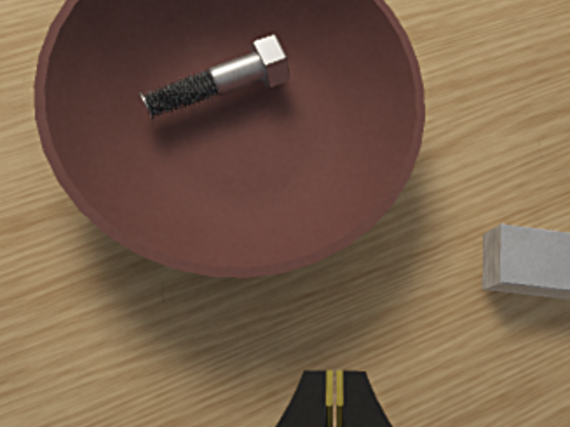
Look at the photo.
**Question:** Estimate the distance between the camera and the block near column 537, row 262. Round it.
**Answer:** Around 7 in.

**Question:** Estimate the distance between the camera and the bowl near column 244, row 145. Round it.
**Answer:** Around 8 in.

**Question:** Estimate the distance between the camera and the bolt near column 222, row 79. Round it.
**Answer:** Around 7 in.

